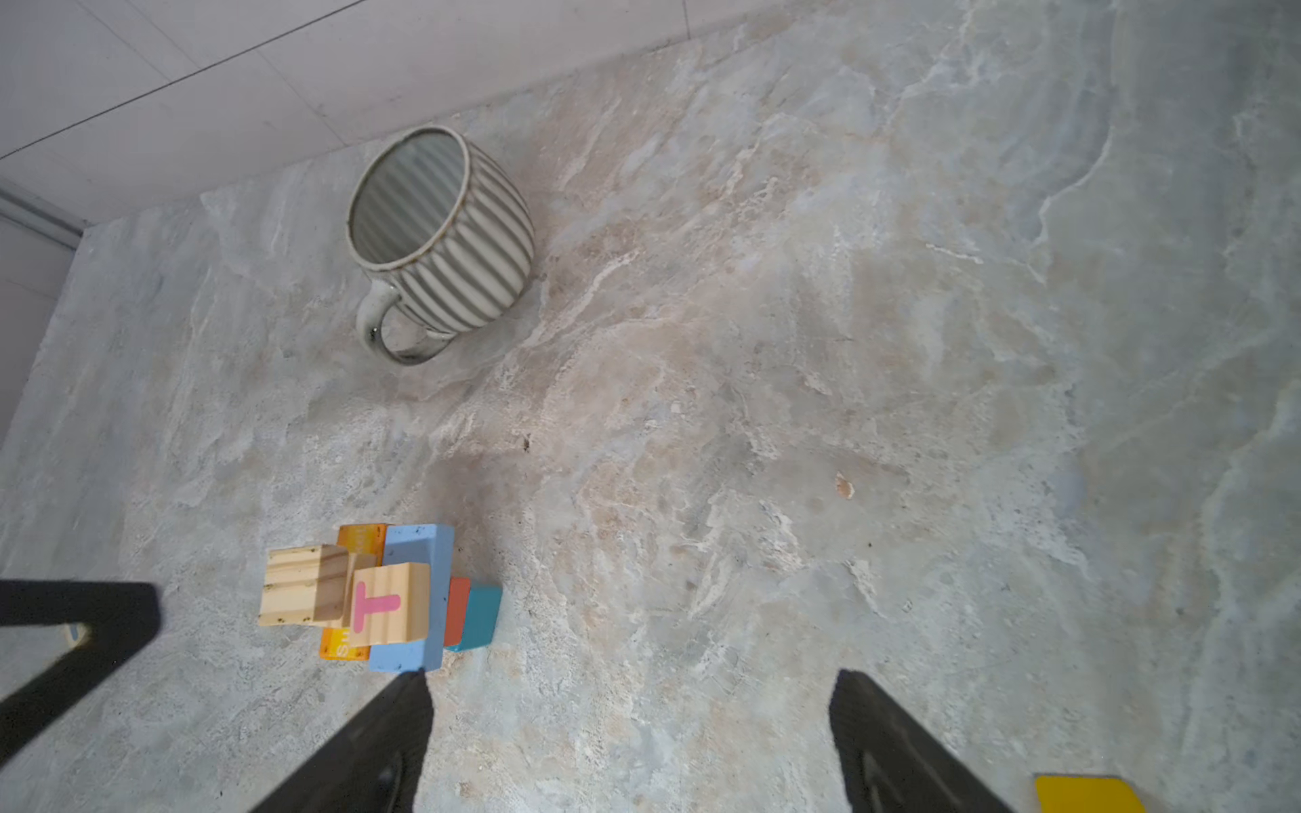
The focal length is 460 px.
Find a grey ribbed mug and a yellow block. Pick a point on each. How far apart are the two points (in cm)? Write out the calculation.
Grey ribbed mug: at (417, 255), depth ≈ 23.6 cm
Yellow block: at (359, 537), depth ≈ 22.4 cm
Difference in the image plane ≈ 13.5 cm
Depth difference = 23.6 - 22.4 = 1.2 cm
Straight-line distance = √(difference in the image plane² + depth difference²) = √(13.5² + 1.2²) = 13.6 cm
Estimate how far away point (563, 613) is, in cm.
24.7
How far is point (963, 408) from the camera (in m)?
0.215
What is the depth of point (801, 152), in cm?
27.4
